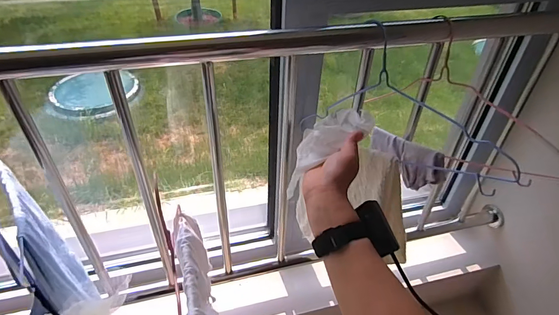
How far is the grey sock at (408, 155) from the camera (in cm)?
69.6
